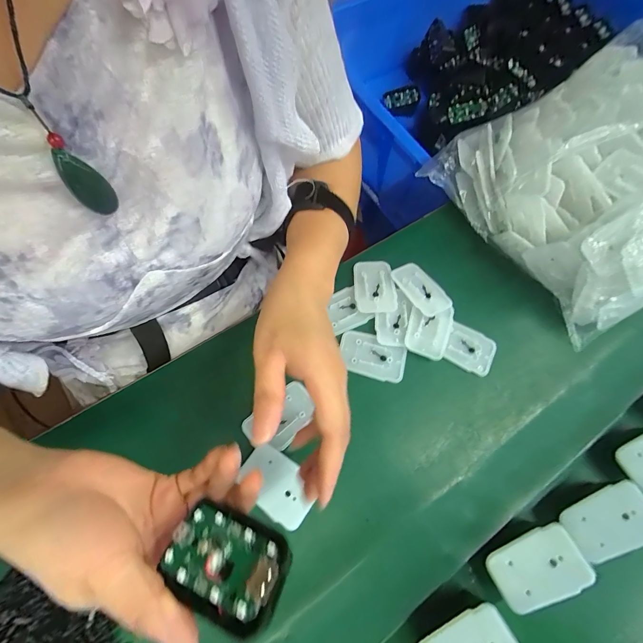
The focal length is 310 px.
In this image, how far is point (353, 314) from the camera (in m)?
0.335

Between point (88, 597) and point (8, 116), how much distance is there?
215 mm

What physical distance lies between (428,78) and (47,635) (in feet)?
2.800

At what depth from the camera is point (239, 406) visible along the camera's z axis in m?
0.298

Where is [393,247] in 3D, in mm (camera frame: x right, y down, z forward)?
(120, -124, 508)

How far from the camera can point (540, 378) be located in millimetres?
317

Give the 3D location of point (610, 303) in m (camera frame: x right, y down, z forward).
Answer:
(0.280, -0.018, 0.296)

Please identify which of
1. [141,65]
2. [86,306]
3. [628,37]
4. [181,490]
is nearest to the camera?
[141,65]

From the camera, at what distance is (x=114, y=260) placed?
0.175m

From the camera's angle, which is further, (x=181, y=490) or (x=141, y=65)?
(x=181, y=490)

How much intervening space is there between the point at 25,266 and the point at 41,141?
6.3cm

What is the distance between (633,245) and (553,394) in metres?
0.147

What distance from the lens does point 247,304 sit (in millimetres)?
338

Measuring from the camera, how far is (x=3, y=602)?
237 millimetres

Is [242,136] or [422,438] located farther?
[422,438]

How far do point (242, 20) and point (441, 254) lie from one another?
364 millimetres

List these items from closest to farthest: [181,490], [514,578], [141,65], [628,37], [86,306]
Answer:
[141,65] < [86,306] < [181,490] < [514,578] < [628,37]

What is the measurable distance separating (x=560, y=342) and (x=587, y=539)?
0.580 ft

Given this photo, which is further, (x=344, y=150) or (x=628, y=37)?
(x=628, y=37)

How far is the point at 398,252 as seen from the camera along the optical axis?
1.656 ft

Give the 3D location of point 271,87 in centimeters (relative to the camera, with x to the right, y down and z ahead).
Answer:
(-3.1, -14.4, 18.8)

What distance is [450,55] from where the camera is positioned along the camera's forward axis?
1.851ft

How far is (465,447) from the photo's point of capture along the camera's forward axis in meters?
0.289
